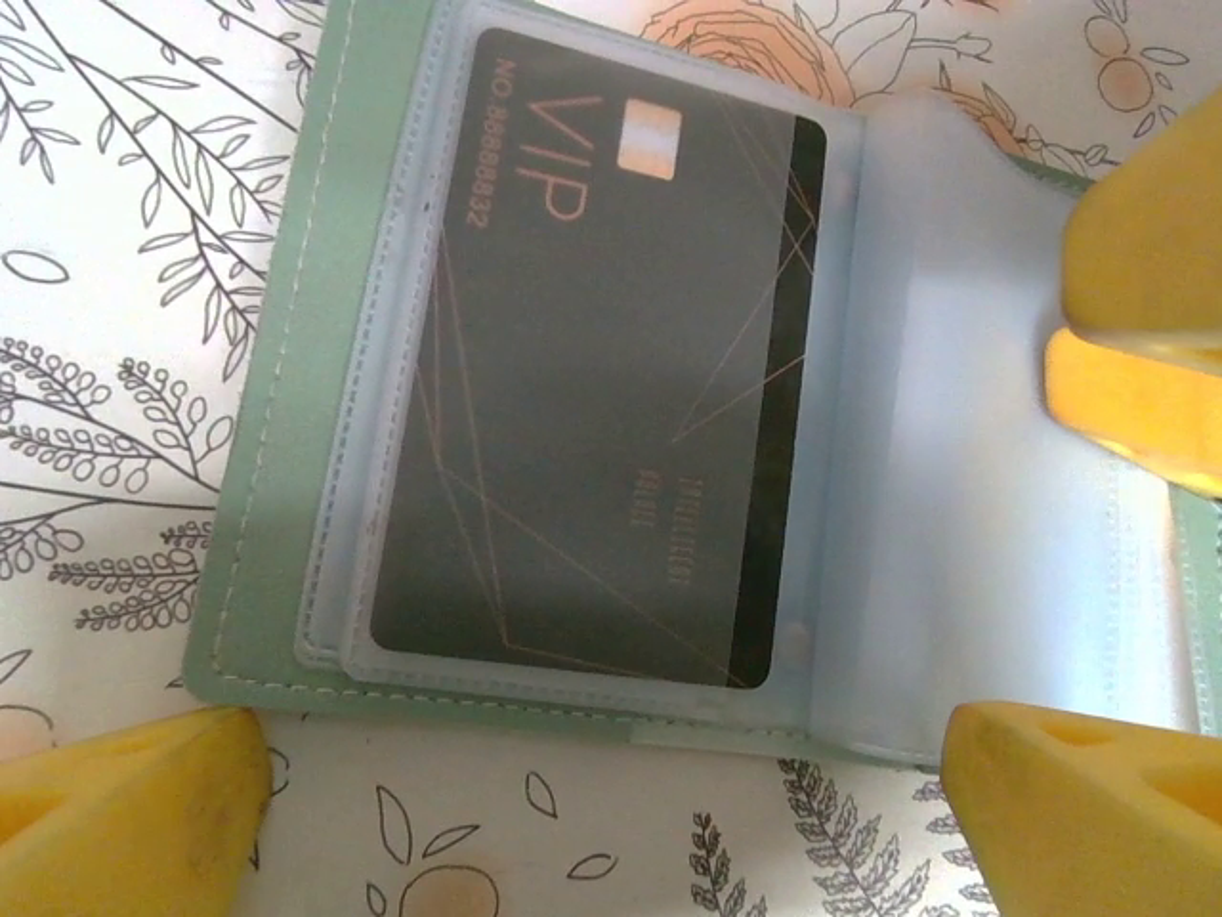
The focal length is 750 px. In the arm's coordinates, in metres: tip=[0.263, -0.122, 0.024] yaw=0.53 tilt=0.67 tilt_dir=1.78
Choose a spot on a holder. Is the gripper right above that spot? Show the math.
Holder: pixel (270, 478)
Where the gripper would land: (621, 724)
Gap right in the image ~ -0.045 m
Gap up in the image ~ 0.032 m
Image right, in the arm's axes = (cos(yaw), sin(yaw)) = (cos(0.53), sin(0.53)) = (0.863, 0.506)
Image up, in the arm's axes = (-sin(yaw), cos(yaw)) = (-0.506, 0.863)
Move = gap right * image right + gap up * image up = -0.045 * (0.863, 0.506) + 0.032 * (-0.506, 0.863) = (-0.055, 0.005) m
Goal = tip + move = (0.263, -0.122) + (-0.055, 0.005) = (0.208, -0.117) m
Length of the move = sqrt((-0.055)**2 + 0.005**2) = 0.055 m
Lined up (within 0.02 m)? 0.055 >= 0.02, so no
